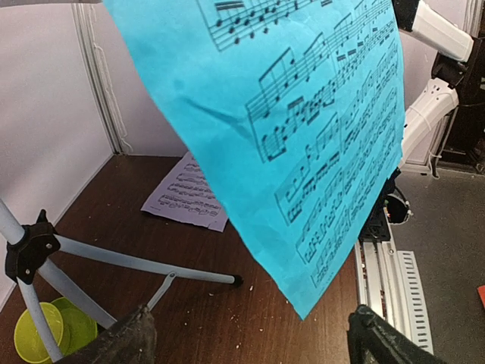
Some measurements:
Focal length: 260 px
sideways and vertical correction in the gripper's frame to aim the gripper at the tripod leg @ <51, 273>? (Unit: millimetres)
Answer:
190 to the left / 61 down
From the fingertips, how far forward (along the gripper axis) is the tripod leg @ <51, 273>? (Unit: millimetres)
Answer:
69
